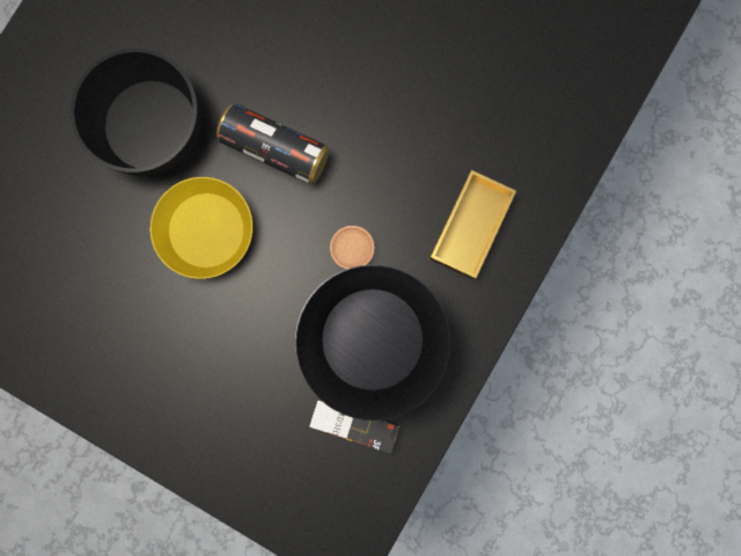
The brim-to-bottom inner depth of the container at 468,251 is 0.024 m.
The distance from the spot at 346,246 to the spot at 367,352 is 0.138 m.
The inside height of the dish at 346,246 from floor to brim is 0.006 m.
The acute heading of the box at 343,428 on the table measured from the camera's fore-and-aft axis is 70°.
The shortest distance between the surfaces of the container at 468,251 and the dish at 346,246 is 0.071 m.
